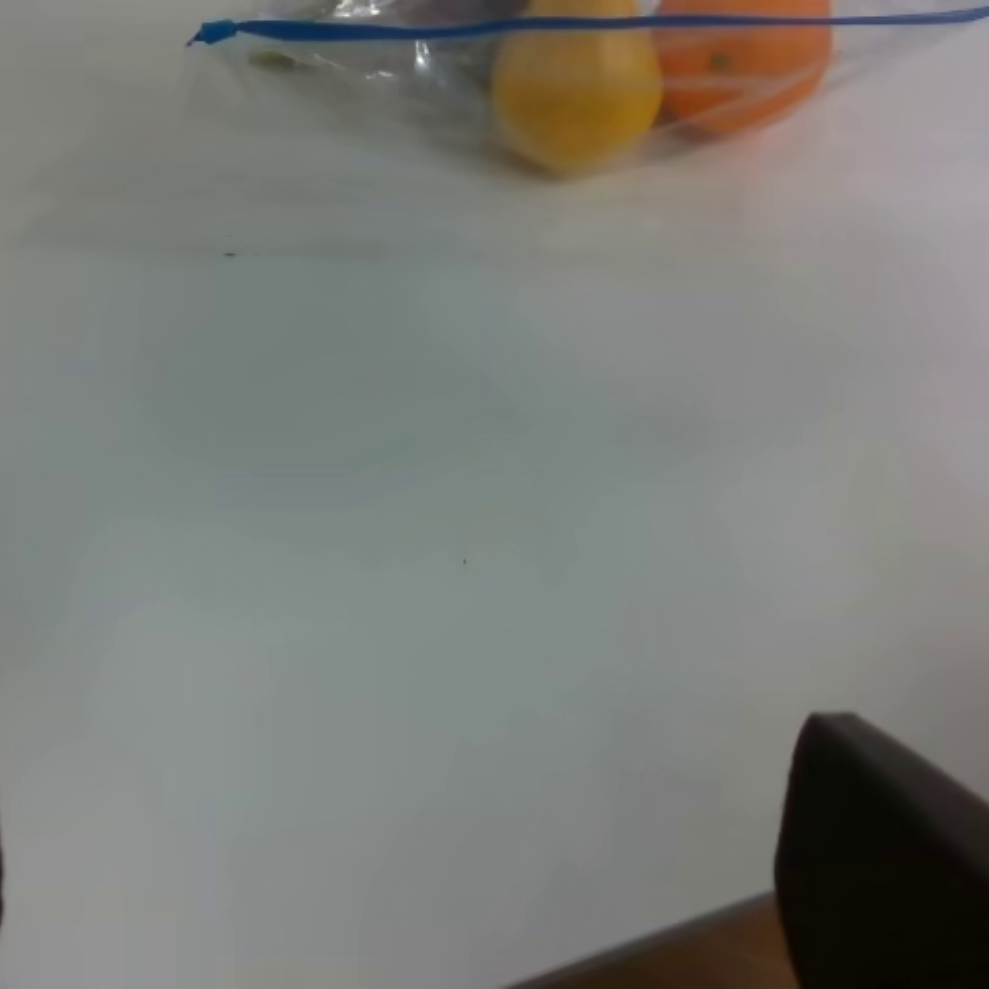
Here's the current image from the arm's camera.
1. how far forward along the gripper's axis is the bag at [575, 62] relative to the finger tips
37.4 cm.
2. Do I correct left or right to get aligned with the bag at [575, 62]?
Easy: right.
